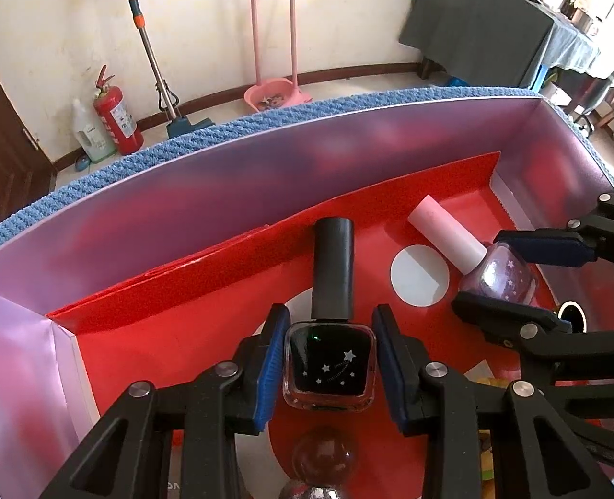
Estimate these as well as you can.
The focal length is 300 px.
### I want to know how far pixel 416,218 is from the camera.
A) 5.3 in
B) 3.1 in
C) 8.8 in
A

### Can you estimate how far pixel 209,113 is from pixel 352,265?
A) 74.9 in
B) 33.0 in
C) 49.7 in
C

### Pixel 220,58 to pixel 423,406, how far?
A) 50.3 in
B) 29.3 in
A

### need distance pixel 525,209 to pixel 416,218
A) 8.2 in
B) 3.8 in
B

